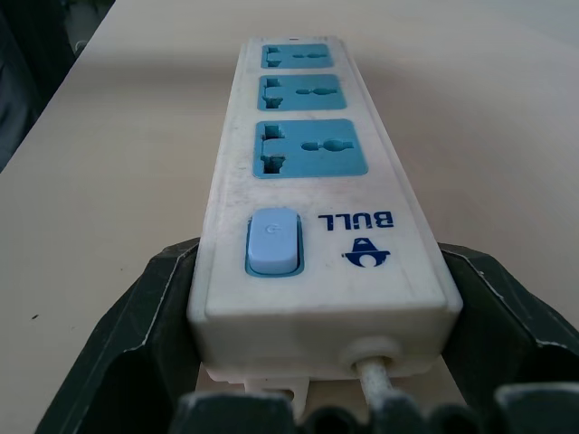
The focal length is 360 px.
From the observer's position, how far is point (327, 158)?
103 mm

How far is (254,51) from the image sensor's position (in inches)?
6.72

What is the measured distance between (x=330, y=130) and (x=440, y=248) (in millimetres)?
52

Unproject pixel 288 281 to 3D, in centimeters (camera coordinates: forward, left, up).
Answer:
(7.2, -0.1, -1.3)

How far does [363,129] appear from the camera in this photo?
11.5 centimetres

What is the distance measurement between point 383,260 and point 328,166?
35 millimetres

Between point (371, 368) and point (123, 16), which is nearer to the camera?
point (371, 368)

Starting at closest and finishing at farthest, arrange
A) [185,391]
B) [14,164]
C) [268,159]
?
[185,391], [268,159], [14,164]

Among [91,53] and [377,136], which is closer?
[377,136]

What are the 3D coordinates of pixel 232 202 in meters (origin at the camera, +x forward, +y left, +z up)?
(0.090, 0.013, 0.004)

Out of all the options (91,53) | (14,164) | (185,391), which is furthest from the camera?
(91,53)

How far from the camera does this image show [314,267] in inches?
2.91

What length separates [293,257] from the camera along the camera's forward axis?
0.073 m

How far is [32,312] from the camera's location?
0.354 ft

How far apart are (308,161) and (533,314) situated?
6.4 centimetres

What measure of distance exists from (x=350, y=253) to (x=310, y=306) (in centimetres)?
1.5

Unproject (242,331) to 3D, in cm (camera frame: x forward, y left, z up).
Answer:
(6.9, 0.8, -2.2)

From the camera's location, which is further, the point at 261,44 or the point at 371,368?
the point at 261,44

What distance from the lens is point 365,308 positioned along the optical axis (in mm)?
67

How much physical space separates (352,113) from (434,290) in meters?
0.074

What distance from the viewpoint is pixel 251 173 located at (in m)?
0.099

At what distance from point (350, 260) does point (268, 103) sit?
0.082 metres

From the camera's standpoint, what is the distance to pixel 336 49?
0.558 feet
